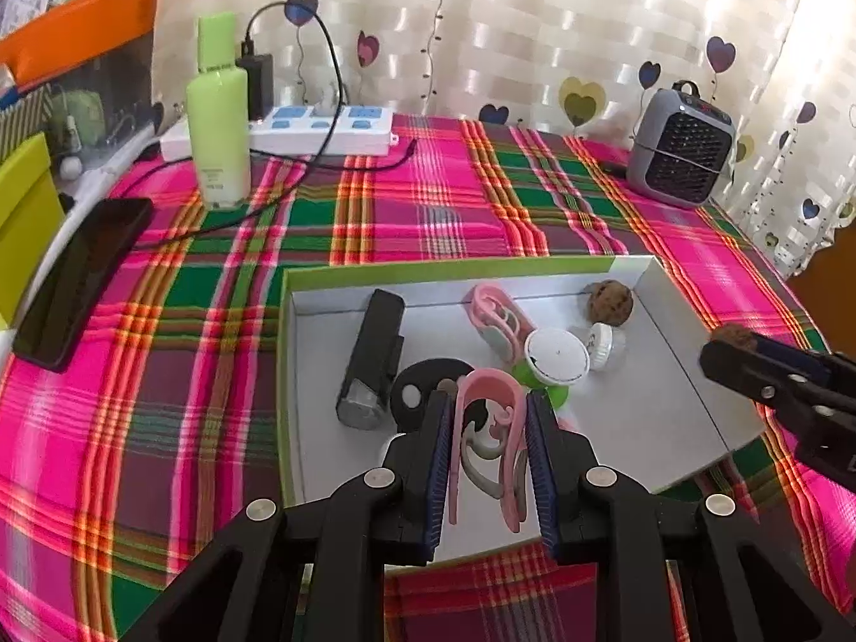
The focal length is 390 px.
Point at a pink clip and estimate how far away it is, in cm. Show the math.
Pixel: (496, 315)
Edges: (481, 336), (517, 306)
Size in the image = √((517 − 481)² + (336 − 306)²) = 47 px
Real size ≈ 2.7 cm
Depth = focal length × real size / size in the image = 390 × 2.7 / 47 = 22.4 cm
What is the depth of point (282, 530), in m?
0.061
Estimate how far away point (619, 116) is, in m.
0.518
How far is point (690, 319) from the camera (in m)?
0.234
